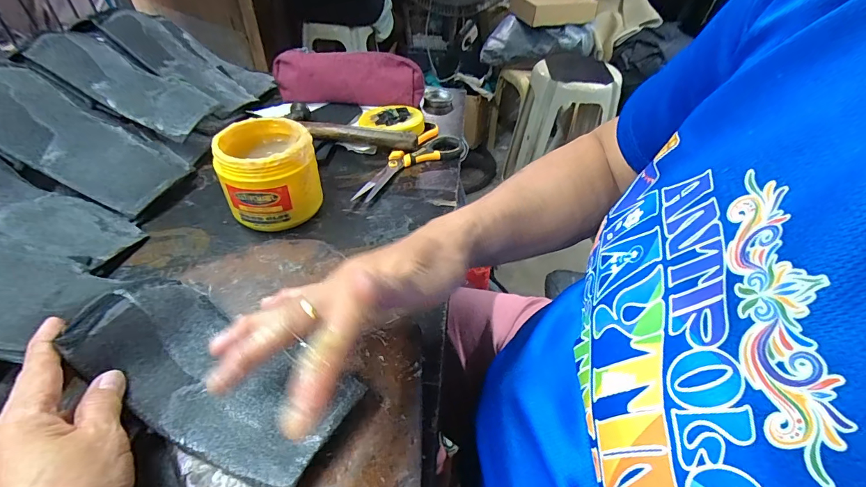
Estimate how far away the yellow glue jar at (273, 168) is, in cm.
41.3
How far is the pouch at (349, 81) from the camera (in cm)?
60.2
